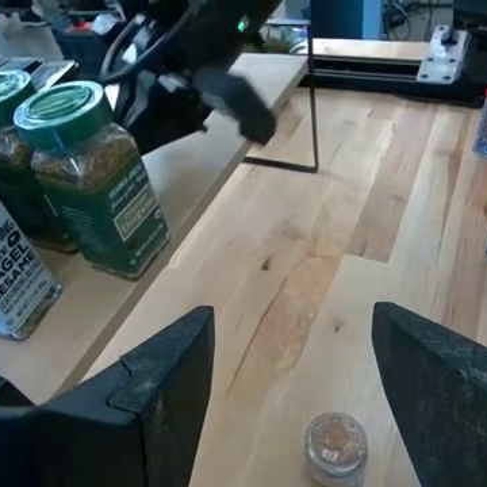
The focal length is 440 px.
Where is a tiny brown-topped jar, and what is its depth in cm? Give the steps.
Pixel: (334, 447)
Edge pixels: (305, 449), (367, 449)
Apparent size = 367 − 305 = 62 px
True size ≈ 3.8 cm
Distance from the camera = focal length × true size ÷ apparent size = 440 × 3.8 ÷ 62 = 27.0 cm
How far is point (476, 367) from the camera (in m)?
0.070
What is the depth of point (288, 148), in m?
0.598
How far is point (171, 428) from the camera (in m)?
0.070
